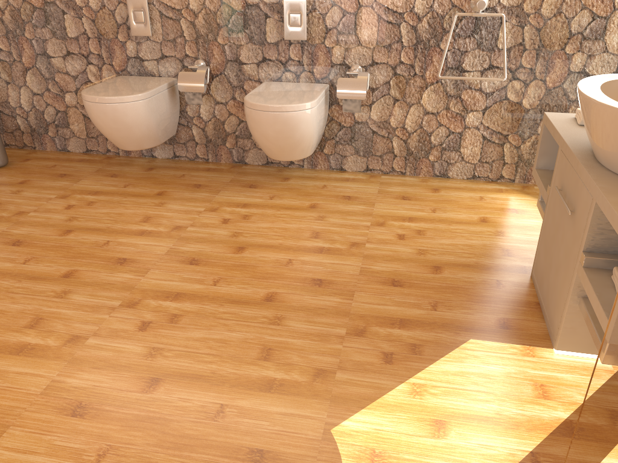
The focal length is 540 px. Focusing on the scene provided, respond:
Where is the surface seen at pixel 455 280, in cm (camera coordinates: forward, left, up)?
(210, -58, -19)

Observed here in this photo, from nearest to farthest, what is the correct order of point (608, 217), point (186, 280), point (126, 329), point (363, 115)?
point (608, 217), point (126, 329), point (186, 280), point (363, 115)

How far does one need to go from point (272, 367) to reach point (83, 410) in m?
0.55

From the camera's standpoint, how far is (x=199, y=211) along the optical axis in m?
2.66

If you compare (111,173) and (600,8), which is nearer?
(600,8)

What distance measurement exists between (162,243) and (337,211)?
86 cm

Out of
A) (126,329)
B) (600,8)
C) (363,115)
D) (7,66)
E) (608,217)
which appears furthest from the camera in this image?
(7,66)

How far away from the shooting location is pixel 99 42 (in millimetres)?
3066

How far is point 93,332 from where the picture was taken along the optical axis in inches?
71.3

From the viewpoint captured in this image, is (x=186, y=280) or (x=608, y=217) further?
(x=186, y=280)

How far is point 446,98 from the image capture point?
2.82 metres

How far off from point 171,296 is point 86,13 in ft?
6.33

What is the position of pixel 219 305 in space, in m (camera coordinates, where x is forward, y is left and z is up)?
(1.95, 0.32, -0.27)

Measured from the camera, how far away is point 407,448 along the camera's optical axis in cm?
138

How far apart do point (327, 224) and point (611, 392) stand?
6.48 ft

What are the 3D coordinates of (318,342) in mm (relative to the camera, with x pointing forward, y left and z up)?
(1759, -33, -366)

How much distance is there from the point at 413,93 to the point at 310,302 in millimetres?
1439

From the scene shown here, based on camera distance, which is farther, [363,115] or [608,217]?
[363,115]

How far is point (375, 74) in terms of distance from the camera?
284 centimetres

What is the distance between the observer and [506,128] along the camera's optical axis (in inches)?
111

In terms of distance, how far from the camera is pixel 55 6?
302 centimetres

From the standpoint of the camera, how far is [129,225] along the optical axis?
2.53 meters

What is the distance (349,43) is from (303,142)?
0.60 m
